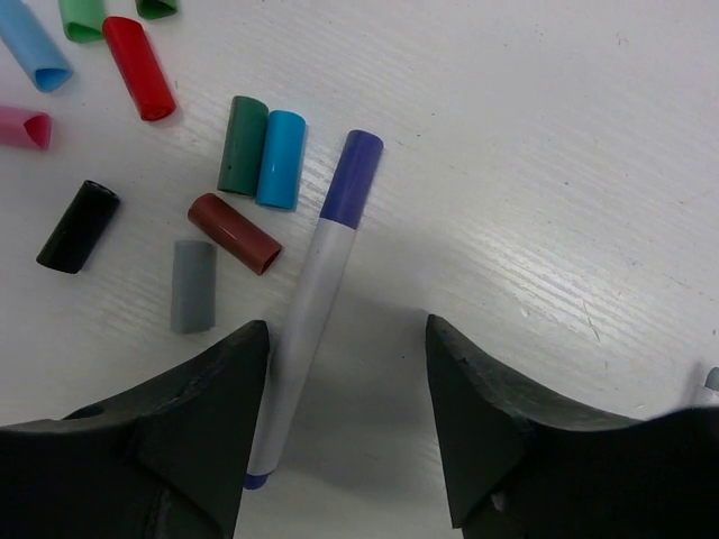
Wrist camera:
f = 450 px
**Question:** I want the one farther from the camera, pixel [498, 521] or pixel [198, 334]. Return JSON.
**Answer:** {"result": "pixel [198, 334]"}

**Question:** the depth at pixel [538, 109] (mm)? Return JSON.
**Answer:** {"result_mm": 146}

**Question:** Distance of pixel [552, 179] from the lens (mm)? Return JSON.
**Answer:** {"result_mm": 147}

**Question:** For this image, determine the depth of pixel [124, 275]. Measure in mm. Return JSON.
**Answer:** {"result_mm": 149}

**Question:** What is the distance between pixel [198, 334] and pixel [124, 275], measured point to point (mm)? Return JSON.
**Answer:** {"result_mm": 32}

